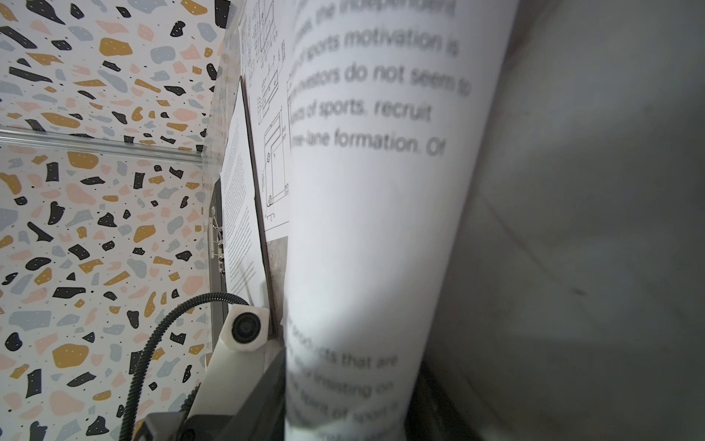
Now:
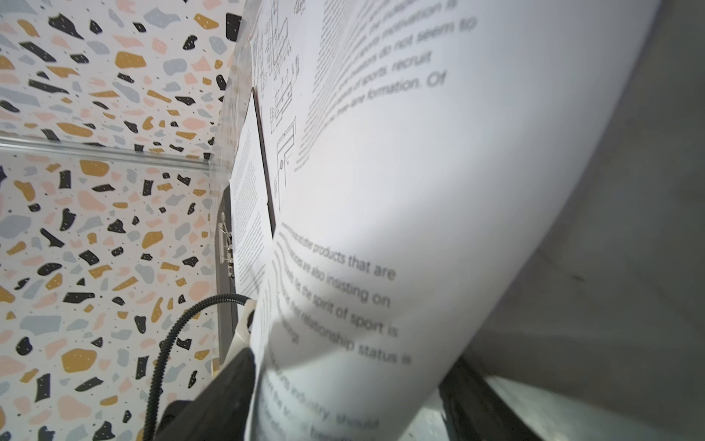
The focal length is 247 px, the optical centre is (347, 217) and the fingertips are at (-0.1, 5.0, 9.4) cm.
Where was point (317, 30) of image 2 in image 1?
[304, 13]
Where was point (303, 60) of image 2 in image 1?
[289, 46]
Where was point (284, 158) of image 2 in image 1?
[270, 150]
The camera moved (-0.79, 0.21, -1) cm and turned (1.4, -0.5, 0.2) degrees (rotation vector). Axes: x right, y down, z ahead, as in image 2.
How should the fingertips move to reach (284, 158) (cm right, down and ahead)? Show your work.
Same point in image 1: (270, 150)
Lens distortion: small
With the camera's turn undone = (270, 150) rotated by (-1.4, 0.5, -0.2) degrees = (273, 157)
Disparity in x = 273 - 284 = -11 px
Pixels from centre = 273 - 347 = -74 px
Depth = (focal length · move right - pixels from centre · move ahead) / disparity = (247 · (-0.79) - (-74) · (-1)) / (-11) = (-195.13 - 74) / (-11) = -269.13 / (-11) = 24.5 cm
Right of the camera ≈ -6.3 cm
Down from the camera ≈ -5.5 cm
From the fingertips = (right, down, depth) - fingertips = (-6.3, -5.5, 24.5) - (-0.1, 5.0, 9.4) = (-6.2, -10.5, 15.1) cm
Is that point where the fingertips would close? no
